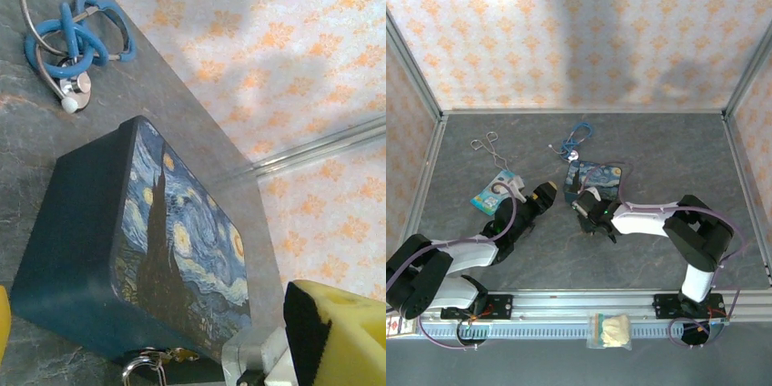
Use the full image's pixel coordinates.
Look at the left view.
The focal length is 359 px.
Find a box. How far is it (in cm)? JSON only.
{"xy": [86, 249], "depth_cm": 17.8}
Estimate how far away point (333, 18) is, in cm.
56.3
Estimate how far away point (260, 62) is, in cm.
63.0
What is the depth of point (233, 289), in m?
0.27
